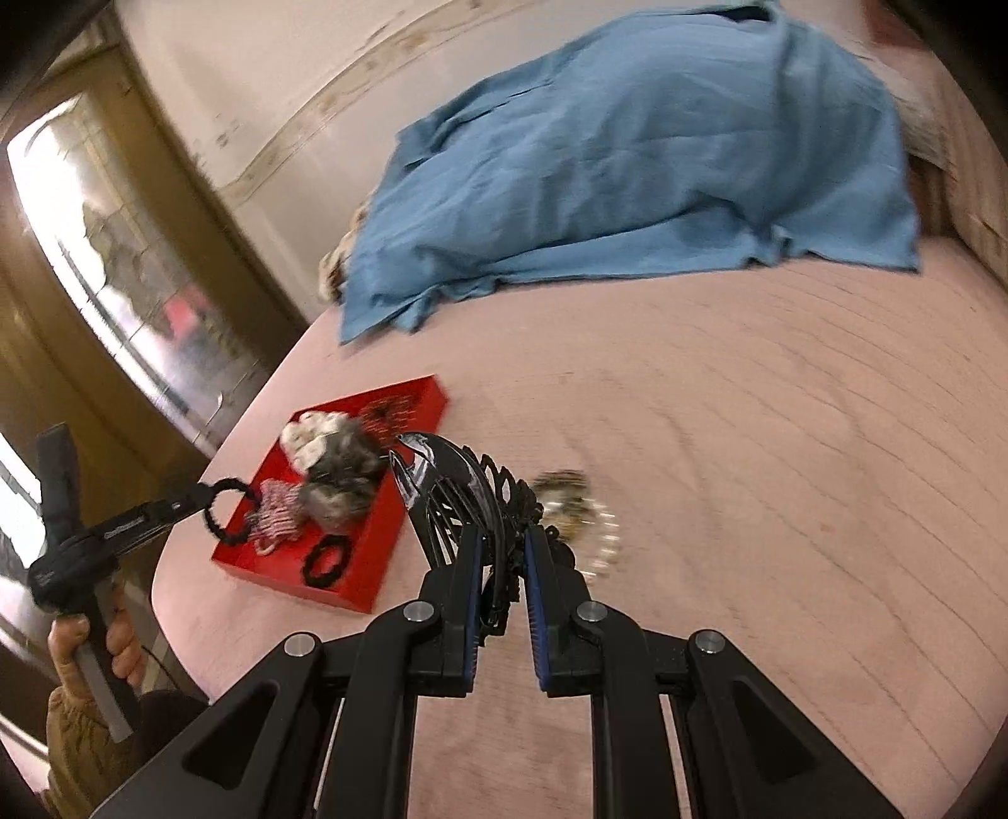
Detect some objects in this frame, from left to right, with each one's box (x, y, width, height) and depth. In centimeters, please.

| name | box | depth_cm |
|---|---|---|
| red box | [212, 375, 235, 238] | 27.4 |
| pink striped scrunchie | [249, 479, 55, 77] | 33.0 |
| white scrunchie | [279, 411, 70, 65] | 41.5 |

